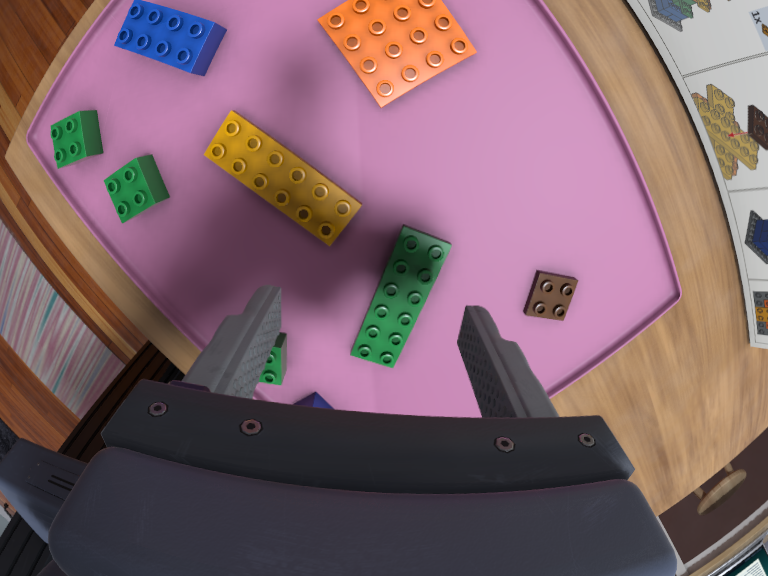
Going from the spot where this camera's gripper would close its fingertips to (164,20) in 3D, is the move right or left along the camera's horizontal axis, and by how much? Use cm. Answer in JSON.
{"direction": "left", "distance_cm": 11.9}

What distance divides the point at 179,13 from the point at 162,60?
0.03 metres

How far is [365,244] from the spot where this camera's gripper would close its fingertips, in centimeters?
7.5

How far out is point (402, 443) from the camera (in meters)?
0.07

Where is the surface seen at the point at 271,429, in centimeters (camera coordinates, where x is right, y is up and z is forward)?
(-2.2, -2.7, 6.7)

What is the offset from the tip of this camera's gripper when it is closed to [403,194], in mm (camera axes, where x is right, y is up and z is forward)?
(17, 67, 52)

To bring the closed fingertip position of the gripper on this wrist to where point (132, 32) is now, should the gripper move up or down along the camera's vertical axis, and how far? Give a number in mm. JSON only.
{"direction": "up", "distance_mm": 161}

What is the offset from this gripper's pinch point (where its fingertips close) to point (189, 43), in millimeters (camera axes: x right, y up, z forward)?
(-101, 146, -7)

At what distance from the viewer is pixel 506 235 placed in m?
0.23

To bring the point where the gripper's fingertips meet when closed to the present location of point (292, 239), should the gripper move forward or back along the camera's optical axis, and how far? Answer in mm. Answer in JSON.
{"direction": "forward", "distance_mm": 62}

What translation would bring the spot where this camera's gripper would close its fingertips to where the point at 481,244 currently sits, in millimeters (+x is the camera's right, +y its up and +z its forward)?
(66, 39, 65)

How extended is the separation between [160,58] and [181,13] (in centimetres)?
2.9

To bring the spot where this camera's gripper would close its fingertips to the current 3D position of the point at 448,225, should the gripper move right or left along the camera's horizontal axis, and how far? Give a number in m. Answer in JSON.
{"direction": "right", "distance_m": 0.044}

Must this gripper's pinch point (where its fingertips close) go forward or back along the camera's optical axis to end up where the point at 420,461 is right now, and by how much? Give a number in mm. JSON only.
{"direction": "back", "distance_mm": 99}

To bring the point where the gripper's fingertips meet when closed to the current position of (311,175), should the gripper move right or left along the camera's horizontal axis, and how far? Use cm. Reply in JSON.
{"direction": "left", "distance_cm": 3.6}

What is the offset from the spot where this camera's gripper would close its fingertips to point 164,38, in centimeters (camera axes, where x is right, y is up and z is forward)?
(-11.8, 15.2, -1.0)

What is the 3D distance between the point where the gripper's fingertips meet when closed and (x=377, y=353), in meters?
0.09

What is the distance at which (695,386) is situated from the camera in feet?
0.97

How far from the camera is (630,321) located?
0.26m

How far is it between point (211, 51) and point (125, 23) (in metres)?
0.06
